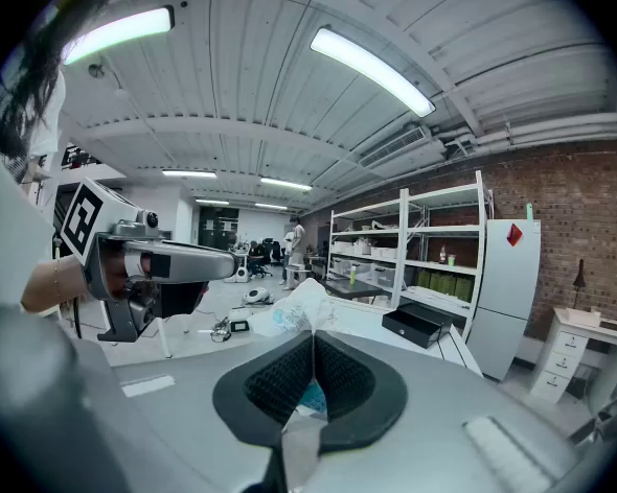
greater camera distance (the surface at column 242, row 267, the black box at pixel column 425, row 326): the surface at column 242, row 267
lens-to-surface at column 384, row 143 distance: 2.11m
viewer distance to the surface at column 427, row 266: 1.59m
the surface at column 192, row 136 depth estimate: 2.16m
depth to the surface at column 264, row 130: 2.09m
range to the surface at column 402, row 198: 1.96m
